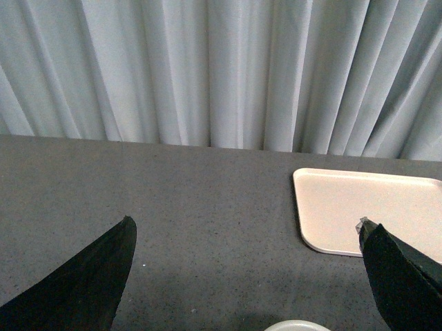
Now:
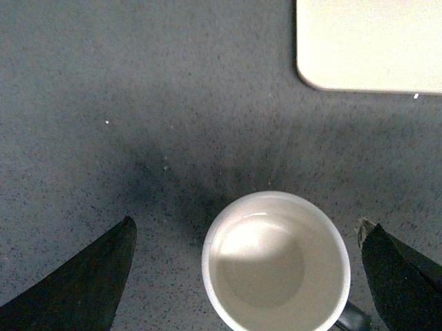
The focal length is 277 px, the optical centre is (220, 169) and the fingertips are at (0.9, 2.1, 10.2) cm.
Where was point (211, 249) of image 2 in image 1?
out of view
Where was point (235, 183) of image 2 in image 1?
[257, 330]
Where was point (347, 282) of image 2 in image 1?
out of view
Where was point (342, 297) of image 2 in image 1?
out of view
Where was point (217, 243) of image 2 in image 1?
out of view
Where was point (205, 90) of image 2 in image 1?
[229, 247]
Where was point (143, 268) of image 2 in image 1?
out of view
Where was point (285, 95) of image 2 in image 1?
[294, 255]
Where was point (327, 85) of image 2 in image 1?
[328, 249]
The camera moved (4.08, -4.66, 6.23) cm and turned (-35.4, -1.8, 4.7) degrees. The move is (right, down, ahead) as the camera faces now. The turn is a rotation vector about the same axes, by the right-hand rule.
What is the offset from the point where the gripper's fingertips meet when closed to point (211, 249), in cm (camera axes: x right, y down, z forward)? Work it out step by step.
Same point in image 1: out of view, so can't triangulate
Depth by eye ~ 18.6 cm
Right of the camera = (x - centre x) * depth / focal length = (211 - 220) * 18.6 / 277 = -0.6 cm
Down from the camera = (y - centre y) * depth / focal length = (249 - 169) * 18.6 / 277 = 5.4 cm
Offset = (right, down, depth) - fingertips = (-0.6, 5.4, 18.6) - (0.9, 2.1, 10.2) = (-1.5, 3.3, 8.4) cm
Between the fingers? no
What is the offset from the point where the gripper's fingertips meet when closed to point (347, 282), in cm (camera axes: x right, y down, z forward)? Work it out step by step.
Same point in image 1: out of view, so can't triangulate
Depth by eye ~ 16.5 cm
Right of the camera = (x - centre x) * depth / focal length = (347 - 220) * 16.5 / 277 = 7.6 cm
Down from the camera = (y - centre y) * depth / focal length = (282 - 169) * 16.5 / 277 = 6.7 cm
Offset = (right, down, depth) - fingertips = (7.6, 6.7, 16.5) - (0.9, 2.1, 10.2) = (6.7, 4.6, 6.3) cm
Between the fingers? no
